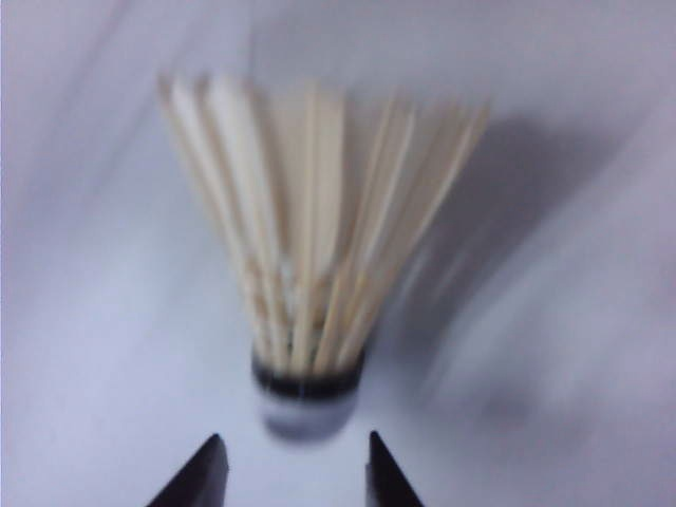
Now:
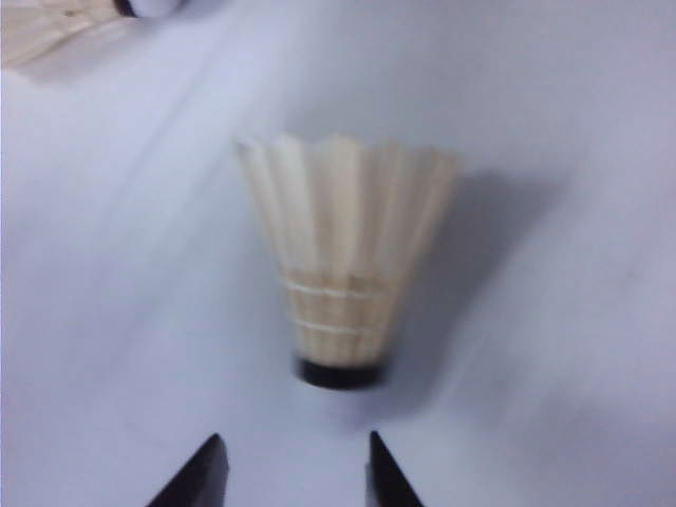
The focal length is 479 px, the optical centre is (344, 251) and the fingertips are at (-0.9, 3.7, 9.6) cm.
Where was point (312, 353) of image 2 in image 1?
[274, 362]
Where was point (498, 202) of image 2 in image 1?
[524, 160]
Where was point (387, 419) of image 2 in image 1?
[361, 423]
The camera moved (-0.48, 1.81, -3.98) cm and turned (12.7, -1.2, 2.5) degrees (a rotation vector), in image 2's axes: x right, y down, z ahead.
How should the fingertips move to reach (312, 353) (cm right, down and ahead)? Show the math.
In image 1: (274, 362)
Lens distortion: small
Without the rotation = (274, 362) rotated by (-12.7, 1.2, -2.5) degrees = (287, 485)
Shift in y = 485 - 353 = 132 px
Pixels from centre = 485 - 251 = 234 px
Depth = (focal length · move down - pixels from centre · move ahead) / shift = (479 · 1.81 - 234 · (-3.98)) / 132 = (866.99 - (-931.32)) / 132 = 1798.31 / 132 = 13.6 cm
Right of the camera = (x - centre x) · depth / focal length = (312 - 344) · 13.6 / 479 = -0.9 cm
Down from the camera = (y - centre y) · depth / focal length = (353 - 251) · 13.6 / 479 = 2.9 cm
Offset = (right, down, depth) - fingertips = (-0.9, 2.9, 13.6) - (-0.9, 3.7, 9.6) = (0.0, -0.8, 4.0) cm
Would the fingertips close on that exact spot? no
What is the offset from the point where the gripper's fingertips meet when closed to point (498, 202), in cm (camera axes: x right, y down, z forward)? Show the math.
In image 1: (524, 160)
Lens distortion: small
Without the rotation = (524, 160) rotated by (-12.7, 1.2, -2.5) degrees = (530, 259)
Shift in y = 259 - 202 = 57 px
Pixels from centre = 259 - 251 = 8 px
Depth = (focal length · move down - pixels from centre · move ahead) / shift = (479 · 1.81 - 8 · (-3.98)) / 57 = (866.99 - (-31.84)) / 57 = 898.83 / 57 = 15.8 cm
Right of the camera = (x - centre x) · depth / focal length = (498 - 344) · 15.8 / 479 = 5.1 cm
Down from the camera = (y - centre y) · depth / focal length = (202 - 251) · 15.8 / 479 = -1.6 cm
Offset = (right, down, depth) - fingertips = (5.1, -1.6, 15.8) - (-0.9, 3.7, 9.6) = (6.0, -5.3, 6.2) cm
Would the fingertips close on that exact spot? no
